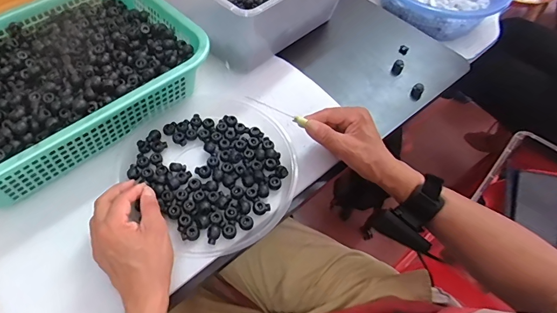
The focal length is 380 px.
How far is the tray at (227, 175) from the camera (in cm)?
51.7
